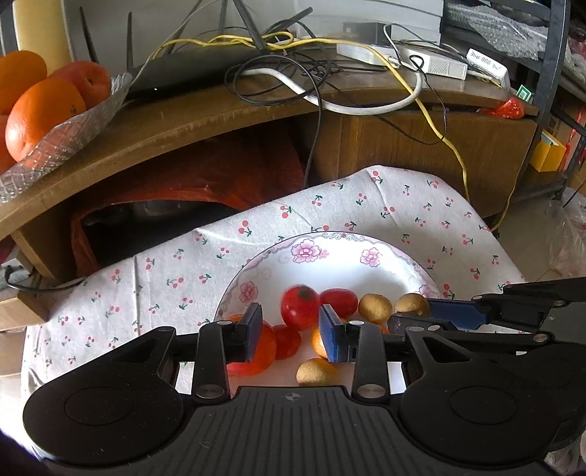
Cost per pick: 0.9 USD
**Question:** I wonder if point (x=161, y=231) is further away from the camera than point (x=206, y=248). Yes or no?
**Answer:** yes

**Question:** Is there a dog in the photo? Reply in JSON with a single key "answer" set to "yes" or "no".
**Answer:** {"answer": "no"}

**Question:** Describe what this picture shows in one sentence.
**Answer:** A black gripper reaches toward a white bowl with pink flowers holding red, orange and tan round produce, on a white cloth with small red flowers, with a wooden shelf holding cables and orange fruit behind it.

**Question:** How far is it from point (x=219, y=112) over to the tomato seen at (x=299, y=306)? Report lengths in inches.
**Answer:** 6.9

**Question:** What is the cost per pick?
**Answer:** 0.9 USD

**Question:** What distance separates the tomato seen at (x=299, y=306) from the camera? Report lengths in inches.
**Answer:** 8.0

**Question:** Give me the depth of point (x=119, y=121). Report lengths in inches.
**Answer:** 9.1

